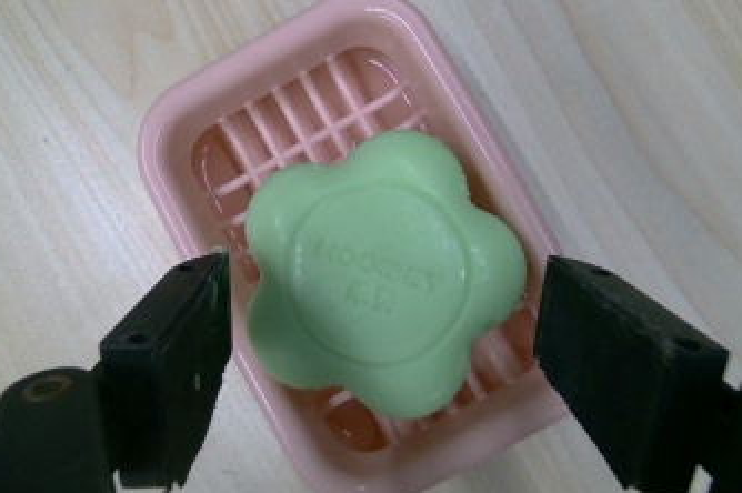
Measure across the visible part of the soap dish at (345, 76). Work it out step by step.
Real size ~ 12.1 cm
Edges: (253, 41), (482, 460)
Size in pixels = sqrt((482 - 253)**2 + (460 - 41)**2) = 477 px
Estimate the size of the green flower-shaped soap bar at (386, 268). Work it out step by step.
Real size ~ 6.1 cm
Edges: (386, 134), (386, 411)
Size in pixels = 411 - 134 = 277 px
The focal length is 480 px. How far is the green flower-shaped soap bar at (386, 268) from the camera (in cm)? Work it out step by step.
Depth = focal length * real size / size in pixels = 480 * 6.1 / 277 = 10.6 cm
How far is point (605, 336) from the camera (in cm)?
7.7
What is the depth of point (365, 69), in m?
0.136
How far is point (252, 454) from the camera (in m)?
0.155
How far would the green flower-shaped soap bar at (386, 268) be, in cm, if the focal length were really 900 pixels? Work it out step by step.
Depth = focal length * real size / size in pixels = 900 * 6.1 / 277 = 19.8 cm
